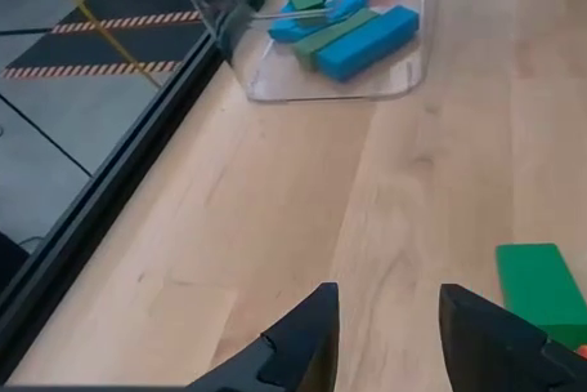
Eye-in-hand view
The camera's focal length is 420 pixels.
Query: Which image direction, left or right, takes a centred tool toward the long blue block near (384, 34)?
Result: right
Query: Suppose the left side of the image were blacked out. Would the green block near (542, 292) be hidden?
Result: no
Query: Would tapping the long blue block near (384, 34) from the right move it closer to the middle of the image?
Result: yes
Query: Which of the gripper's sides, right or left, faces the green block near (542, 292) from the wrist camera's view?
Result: right
